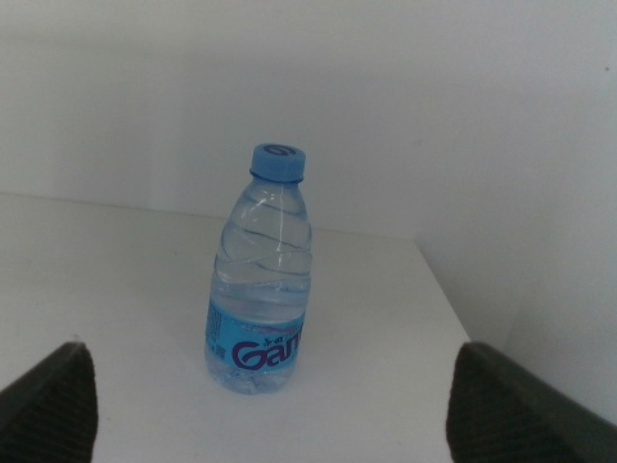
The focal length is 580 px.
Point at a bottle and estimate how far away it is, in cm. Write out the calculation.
Position in the image: (261, 278)
Edges: (245, 393), (280, 146)
Size in the image = sqrt((280 - 245)^2 + (393 - 146)^2) = 249 px
Physical size: about 16.3 cm
Distance = focal length * physical size / size in the image = 580 * 16.3 / 249 = 38.0 cm
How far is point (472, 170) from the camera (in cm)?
61.8
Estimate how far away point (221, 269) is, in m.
0.36
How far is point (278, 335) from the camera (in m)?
0.37
